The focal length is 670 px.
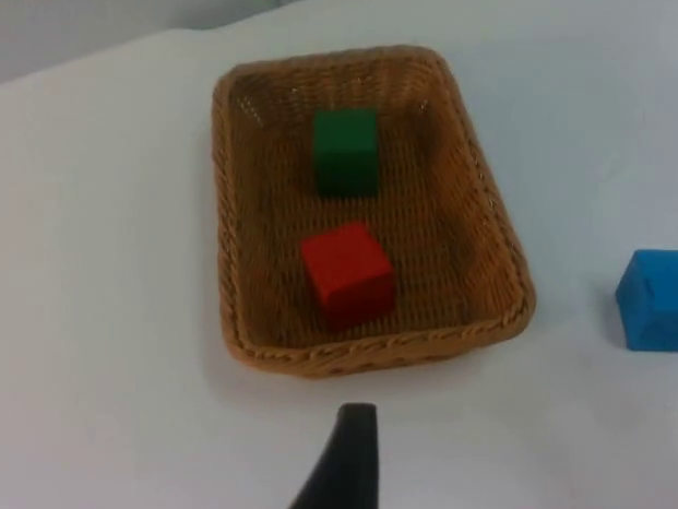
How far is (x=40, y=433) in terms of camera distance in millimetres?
443

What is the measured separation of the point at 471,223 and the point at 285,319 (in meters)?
0.15

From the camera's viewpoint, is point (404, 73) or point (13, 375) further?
point (404, 73)

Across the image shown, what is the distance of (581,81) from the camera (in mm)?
640

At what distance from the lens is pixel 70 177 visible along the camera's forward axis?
0.59 metres

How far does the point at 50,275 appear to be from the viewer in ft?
1.72

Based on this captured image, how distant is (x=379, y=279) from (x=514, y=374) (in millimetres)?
114

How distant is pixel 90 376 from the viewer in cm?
46.8

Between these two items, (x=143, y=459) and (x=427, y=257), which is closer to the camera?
(x=143, y=459)

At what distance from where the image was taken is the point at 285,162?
57.5 cm

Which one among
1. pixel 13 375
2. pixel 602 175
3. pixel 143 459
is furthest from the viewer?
pixel 602 175

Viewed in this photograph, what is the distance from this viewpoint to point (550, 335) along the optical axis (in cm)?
47.0

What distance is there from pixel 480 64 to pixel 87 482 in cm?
50.4

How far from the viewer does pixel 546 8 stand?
2.352ft

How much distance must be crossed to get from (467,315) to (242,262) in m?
0.16

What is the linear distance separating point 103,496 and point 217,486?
0.231 feet

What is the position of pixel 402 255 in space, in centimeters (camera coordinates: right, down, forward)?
(4.8, 0.0, 50.9)

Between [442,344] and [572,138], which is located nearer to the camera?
[442,344]

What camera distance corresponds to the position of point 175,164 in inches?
23.47

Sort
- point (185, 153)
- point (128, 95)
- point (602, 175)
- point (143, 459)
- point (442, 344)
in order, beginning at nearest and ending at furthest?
point (442, 344) → point (143, 459) → point (602, 175) → point (185, 153) → point (128, 95)

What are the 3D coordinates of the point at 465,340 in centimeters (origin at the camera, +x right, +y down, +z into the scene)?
(7.5, 5.1, 39.7)

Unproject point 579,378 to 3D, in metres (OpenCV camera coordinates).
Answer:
(0.161, 0.083, 0.449)

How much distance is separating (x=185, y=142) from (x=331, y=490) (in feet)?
1.84
